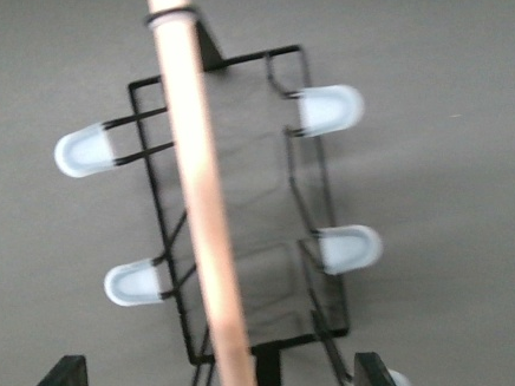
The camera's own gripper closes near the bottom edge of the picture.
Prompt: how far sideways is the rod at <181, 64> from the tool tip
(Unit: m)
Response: Left by 0.016 m.

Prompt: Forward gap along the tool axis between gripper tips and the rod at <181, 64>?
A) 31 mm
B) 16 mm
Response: B)

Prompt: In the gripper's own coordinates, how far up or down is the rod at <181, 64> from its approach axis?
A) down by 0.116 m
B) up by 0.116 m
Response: B)

